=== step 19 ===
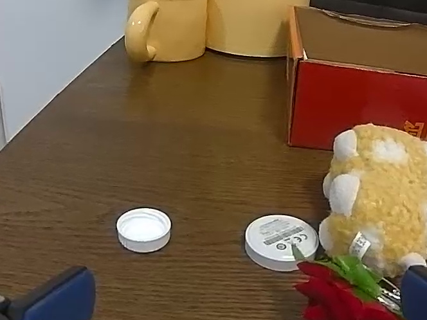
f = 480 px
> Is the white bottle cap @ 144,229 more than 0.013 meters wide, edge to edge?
yep
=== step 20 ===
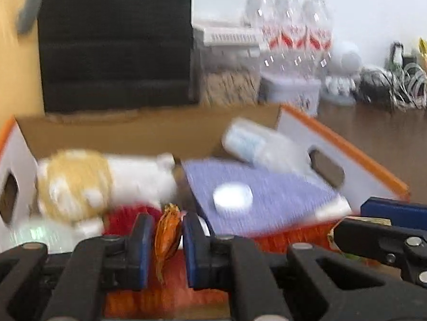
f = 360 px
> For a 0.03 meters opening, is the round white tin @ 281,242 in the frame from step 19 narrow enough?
nope
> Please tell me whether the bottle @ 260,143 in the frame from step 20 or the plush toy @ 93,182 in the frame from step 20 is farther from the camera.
the bottle
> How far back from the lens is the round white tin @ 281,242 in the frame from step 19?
approx. 0.257 meters
